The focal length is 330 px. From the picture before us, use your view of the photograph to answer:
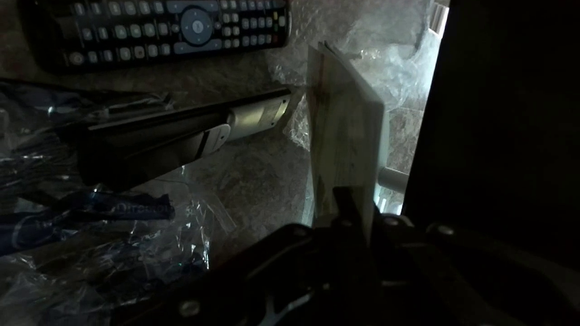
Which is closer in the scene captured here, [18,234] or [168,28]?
[18,234]

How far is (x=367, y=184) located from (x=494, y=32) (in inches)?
11.74

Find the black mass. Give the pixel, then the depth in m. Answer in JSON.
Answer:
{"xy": [494, 112], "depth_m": 0.340}

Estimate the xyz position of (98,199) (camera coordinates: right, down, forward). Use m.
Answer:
(-0.133, 0.024, 0.228)

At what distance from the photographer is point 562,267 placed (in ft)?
0.329

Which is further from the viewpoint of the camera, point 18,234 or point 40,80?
point 40,80

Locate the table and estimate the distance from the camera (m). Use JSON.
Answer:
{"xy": [268, 181], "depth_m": 0.391}

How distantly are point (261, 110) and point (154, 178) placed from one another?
0.116 m

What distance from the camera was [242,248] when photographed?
39.5 centimetres

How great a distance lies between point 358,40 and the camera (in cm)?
40.7

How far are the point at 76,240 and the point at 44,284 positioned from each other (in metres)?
0.035

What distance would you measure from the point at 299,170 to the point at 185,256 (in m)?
0.190

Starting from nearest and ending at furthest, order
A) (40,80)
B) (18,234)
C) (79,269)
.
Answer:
(18,234) < (40,80) < (79,269)

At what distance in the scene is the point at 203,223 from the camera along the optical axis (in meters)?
0.285

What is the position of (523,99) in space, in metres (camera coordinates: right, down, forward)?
(0.221, -0.063, 0.319)

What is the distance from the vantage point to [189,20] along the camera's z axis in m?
0.246

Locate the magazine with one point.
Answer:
(342, 131)

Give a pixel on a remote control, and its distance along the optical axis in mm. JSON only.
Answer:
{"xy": [194, 26], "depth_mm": 249}

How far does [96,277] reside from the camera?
23.9 cm

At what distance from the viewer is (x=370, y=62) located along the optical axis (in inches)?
17.10

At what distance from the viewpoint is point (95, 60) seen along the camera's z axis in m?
0.215
